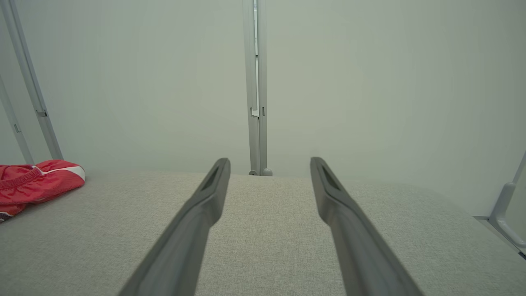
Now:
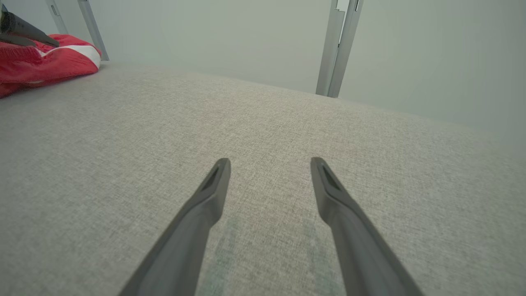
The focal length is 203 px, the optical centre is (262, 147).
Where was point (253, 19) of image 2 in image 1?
[197, 125]
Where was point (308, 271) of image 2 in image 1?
[234, 261]
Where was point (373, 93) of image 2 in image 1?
[288, 163]
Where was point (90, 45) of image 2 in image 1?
[78, 165]
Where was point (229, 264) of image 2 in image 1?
[202, 267]
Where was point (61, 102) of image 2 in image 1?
[72, 213]
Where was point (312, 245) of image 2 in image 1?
[235, 252]
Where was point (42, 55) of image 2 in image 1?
[48, 180]
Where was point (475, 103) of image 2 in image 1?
[348, 159]
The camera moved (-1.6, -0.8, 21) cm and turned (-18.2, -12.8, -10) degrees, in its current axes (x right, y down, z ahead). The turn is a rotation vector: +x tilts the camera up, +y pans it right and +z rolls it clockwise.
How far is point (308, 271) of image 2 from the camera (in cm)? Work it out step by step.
Same point in image 1: (234, 261)
Lens distortion: small
With the camera's turn undone = (234, 261) rotated by (18.2, 12.8, 10) degrees = (268, 184)
Parallax in y = 184 − 271 = -87 px
Pixels from centre = 184 − 147 = 37 px
Depth = (focal length × move down − pixels from centre × move ahead) / parallax = (203 × (-0.8) − 37 × 21) / (-87) = (-162.4 − 777) / (-87) = -939.4 / (-87) = 10.8 cm
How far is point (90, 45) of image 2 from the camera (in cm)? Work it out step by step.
Same point in image 1: (78, 165)
Lens distortion: too large to triangulate
Estimated depth ≈ 37.2 cm
